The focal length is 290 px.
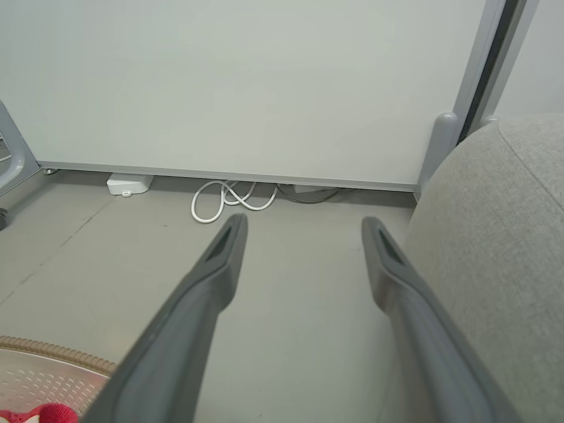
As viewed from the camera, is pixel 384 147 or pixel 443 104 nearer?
pixel 443 104

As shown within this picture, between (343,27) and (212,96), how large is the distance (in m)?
0.27

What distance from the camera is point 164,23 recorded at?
492 mm

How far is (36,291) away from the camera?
53.7cm

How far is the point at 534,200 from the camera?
0.540 ft

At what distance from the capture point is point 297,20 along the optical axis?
453mm

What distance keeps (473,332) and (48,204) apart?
35.32 inches

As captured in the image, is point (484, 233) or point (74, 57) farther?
point (74, 57)

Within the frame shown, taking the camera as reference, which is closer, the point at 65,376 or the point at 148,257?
the point at 65,376

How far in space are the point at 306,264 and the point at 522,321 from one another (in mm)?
428

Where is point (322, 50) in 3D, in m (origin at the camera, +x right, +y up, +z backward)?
(0.067, 0.269, -0.474)

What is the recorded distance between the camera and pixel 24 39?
1.805 feet

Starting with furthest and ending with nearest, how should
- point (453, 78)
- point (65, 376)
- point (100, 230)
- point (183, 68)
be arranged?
point (100, 230) → point (183, 68) → point (453, 78) → point (65, 376)

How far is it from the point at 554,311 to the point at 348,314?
36.8 cm

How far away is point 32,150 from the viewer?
2.391ft

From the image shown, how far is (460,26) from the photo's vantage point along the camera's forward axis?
0.41 metres

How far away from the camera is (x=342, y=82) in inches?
19.73

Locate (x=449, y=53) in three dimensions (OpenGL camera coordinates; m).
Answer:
(0.273, 0.259, -0.440)

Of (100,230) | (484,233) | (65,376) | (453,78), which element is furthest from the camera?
(100,230)

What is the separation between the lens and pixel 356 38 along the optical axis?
45.3 centimetres

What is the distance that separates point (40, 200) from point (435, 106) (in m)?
0.93

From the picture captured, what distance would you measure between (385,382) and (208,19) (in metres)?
0.62

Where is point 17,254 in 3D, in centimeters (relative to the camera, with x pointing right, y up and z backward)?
(-53.9, -8.7, -61.0)
